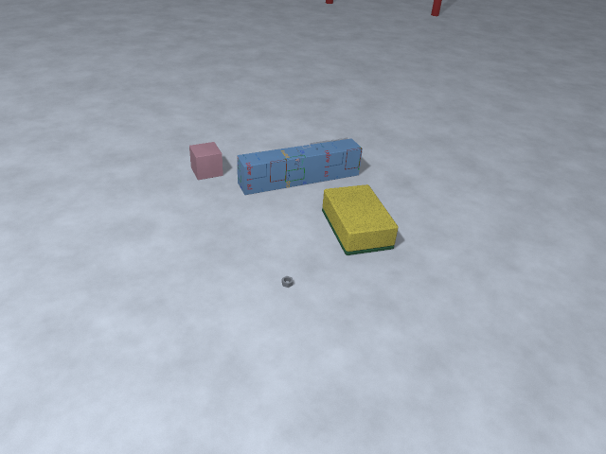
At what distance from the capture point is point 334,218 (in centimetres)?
69.8

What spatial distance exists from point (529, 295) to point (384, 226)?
0.655 feet

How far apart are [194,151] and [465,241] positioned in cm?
43.3

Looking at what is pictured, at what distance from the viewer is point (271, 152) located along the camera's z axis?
2.573ft

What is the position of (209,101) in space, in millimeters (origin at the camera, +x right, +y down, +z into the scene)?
(-196, -264, 1056)

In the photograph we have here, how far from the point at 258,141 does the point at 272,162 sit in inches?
6.95

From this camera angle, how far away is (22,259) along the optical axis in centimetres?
63.1

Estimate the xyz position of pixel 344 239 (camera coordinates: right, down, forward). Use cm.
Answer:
(5.5, 1.7, 67.0)

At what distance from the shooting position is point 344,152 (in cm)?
80.5

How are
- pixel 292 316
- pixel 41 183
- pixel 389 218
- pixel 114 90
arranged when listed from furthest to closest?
pixel 114 90, pixel 41 183, pixel 389 218, pixel 292 316

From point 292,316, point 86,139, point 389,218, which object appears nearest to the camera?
point 292,316

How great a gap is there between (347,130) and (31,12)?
1142mm

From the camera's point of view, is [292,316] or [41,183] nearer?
[292,316]

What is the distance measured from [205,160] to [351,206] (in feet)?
0.822

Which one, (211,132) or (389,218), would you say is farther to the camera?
(211,132)

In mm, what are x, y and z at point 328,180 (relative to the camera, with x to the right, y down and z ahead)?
(41, -77, 824)

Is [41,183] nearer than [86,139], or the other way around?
[41,183]

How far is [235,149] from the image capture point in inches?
35.15

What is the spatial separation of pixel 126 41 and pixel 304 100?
58.6cm

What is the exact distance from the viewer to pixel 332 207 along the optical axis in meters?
0.701

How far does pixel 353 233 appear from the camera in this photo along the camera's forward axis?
2.138 ft

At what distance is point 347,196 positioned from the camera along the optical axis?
719 mm

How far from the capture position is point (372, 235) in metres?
0.662
